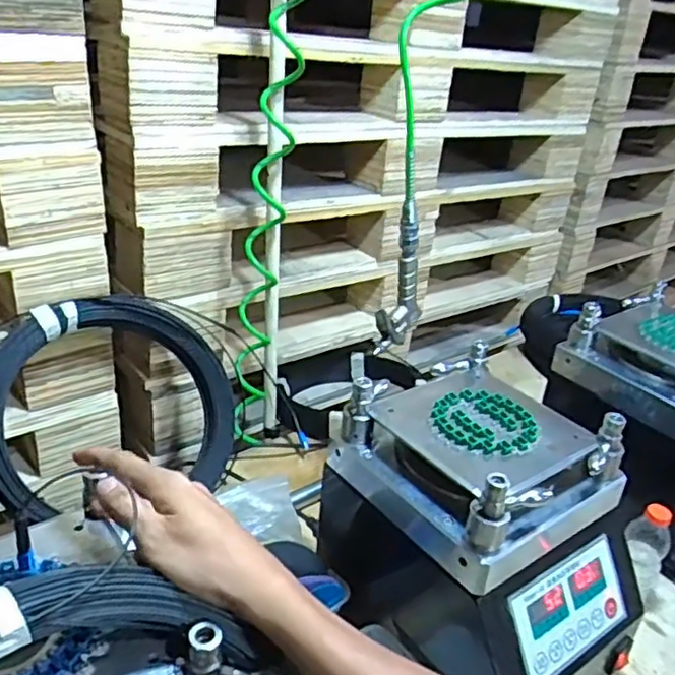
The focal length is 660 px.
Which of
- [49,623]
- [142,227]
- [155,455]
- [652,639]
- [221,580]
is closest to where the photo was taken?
[49,623]

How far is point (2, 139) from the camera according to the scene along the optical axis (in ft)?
2.426

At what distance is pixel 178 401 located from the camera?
101.7 cm

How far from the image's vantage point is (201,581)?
39.3 centimetres

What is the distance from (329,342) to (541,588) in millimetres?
628

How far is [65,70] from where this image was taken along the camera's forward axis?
0.759 m

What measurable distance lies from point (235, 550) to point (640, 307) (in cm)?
75.0

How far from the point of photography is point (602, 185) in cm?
146.5

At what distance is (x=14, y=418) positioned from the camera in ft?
2.894

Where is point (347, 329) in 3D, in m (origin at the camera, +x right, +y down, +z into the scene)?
(0.017, -0.014, 1.170)

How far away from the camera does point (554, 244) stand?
4.835 feet

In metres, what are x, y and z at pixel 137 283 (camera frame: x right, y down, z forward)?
(-0.278, -0.076, 0.924)

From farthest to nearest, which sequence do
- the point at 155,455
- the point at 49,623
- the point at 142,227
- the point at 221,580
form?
1. the point at 155,455
2. the point at 142,227
3. the point at 221,580
4. the point at 49,623

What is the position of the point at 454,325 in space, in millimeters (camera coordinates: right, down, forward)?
(268, -27, 1505)

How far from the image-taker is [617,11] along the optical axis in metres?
1.274

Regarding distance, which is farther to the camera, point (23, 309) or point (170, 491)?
point (23, 309)

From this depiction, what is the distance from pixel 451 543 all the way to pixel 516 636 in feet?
0.327

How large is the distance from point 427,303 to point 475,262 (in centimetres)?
23.8

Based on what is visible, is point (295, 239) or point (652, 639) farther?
point (295, 239)

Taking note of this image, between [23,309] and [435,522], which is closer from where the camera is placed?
[435,522]

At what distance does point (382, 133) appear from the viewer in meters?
1.084

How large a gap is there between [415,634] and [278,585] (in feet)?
1.060

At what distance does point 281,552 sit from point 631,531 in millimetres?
414
